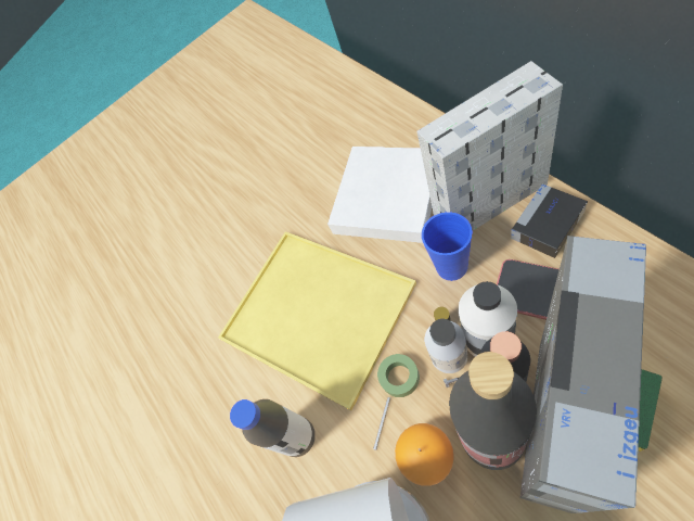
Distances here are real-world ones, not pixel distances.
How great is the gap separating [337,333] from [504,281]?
0.823 feet

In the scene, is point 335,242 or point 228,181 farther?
point 228,181

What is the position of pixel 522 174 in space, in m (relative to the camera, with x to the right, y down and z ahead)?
(0.247, -0.122, 0.673)

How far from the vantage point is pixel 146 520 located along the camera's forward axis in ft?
2.148

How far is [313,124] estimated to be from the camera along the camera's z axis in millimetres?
929

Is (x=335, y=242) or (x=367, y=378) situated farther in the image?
(x=335, y=242)

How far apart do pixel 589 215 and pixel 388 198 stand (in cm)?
29.5

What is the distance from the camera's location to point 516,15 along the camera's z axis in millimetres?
856

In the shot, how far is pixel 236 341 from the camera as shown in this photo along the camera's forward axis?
2.445 feet

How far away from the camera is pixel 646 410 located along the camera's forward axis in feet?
1.748

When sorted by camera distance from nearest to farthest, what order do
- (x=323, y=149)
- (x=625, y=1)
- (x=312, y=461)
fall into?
(x=312, y=461) → (x=625, y=1) → (x=323, y=149)

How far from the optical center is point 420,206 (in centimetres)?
73.6

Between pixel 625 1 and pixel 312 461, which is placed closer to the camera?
pixel 312 461

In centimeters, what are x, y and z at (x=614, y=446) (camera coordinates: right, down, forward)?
(17.2, 12.0, 30.7)

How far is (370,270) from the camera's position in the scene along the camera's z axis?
741mm

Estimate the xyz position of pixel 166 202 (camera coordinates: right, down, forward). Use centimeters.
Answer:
(-35.5, -11.4, 93.7)

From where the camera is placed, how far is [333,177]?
0.853 meters

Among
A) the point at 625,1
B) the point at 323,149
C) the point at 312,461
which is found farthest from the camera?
the point at 323,149

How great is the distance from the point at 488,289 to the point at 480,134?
0.603 feet

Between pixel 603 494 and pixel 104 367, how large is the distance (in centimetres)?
75.1

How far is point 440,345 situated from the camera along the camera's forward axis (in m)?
0.569

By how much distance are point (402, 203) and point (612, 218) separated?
300 millimetres

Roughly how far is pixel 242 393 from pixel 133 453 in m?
0.184
